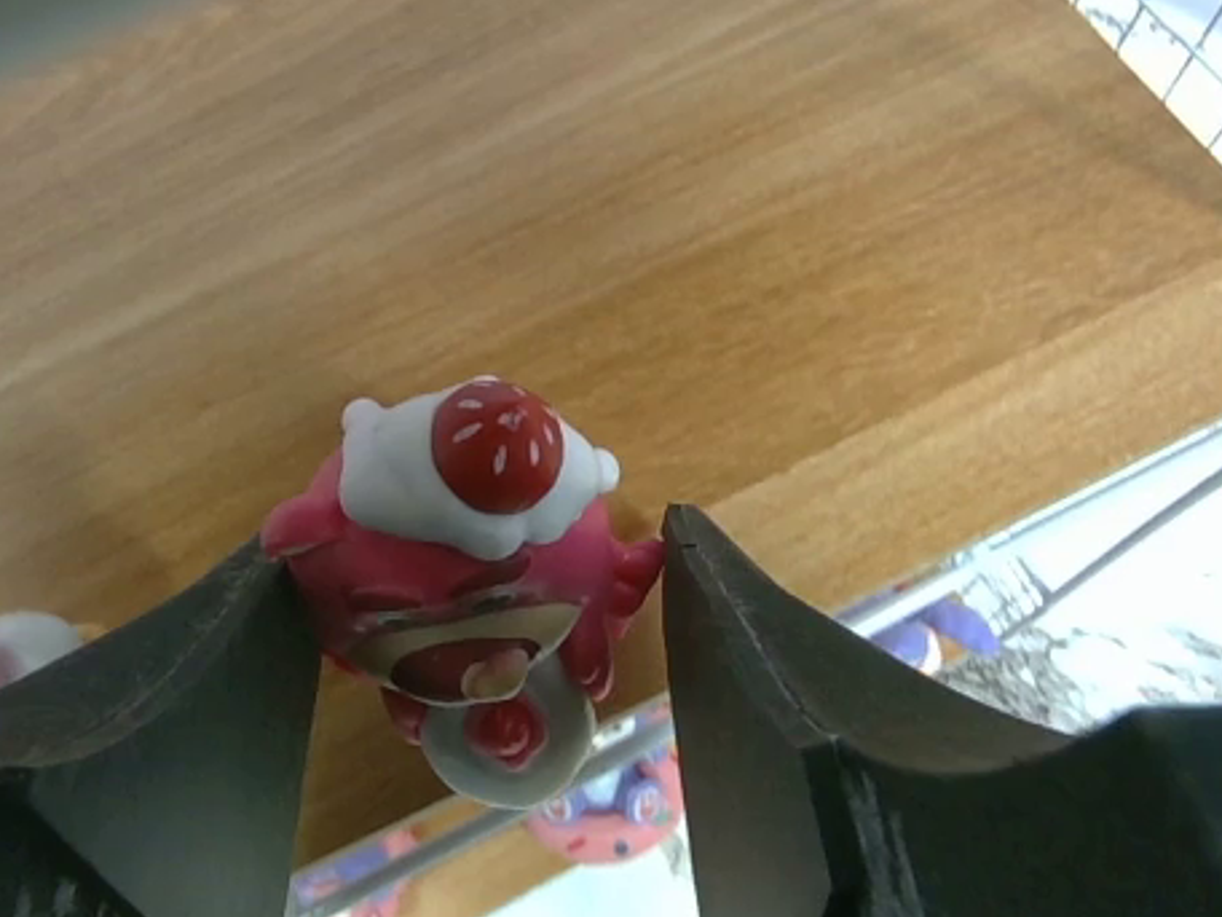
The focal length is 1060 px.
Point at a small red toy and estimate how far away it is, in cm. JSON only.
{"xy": [454, 556], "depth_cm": 12.4}
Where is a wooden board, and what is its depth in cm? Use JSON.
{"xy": [692, 127], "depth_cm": 19.3}
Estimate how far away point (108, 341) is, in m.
0.19
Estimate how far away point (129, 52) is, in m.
0.22
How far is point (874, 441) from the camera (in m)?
0.17
